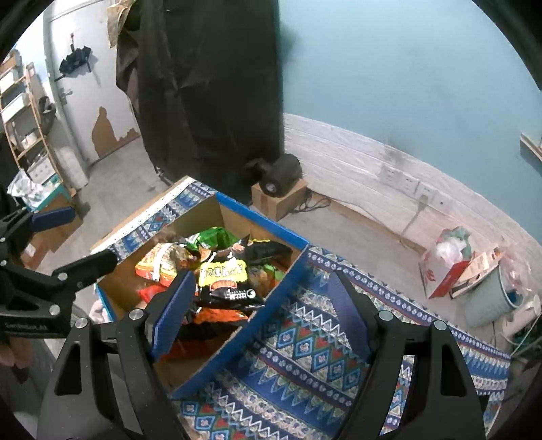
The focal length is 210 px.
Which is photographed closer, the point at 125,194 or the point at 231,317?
the point at 231,317

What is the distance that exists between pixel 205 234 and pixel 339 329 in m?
0.294

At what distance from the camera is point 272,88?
0.755 m

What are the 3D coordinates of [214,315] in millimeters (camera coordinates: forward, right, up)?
(236, -60, -121)

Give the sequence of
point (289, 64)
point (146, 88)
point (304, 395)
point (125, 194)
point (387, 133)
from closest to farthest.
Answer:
point (304, 395), point (146, 88), point (387, 133), point (289, 64), point (125, 194)

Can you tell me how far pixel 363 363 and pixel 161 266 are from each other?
36.0 centimetres

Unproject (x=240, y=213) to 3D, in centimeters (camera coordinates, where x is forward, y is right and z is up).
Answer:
(39.6, -4.1, 1.0)

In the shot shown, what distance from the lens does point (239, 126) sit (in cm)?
74.8

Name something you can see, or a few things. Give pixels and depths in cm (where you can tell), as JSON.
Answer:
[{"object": "bin", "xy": [487, 298]}, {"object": "patterned cloth", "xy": [305, 342], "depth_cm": 28.3}]

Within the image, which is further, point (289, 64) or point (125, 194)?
point (125, 194)

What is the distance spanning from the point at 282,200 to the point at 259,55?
632 millimetres

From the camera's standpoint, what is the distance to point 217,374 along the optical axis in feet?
0.864

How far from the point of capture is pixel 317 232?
0.927m

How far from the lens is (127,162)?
1.609 m

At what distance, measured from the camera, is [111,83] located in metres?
1.449

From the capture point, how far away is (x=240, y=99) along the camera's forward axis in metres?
0.674

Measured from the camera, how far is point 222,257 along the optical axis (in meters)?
0.251

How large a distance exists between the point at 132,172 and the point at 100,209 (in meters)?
0.437
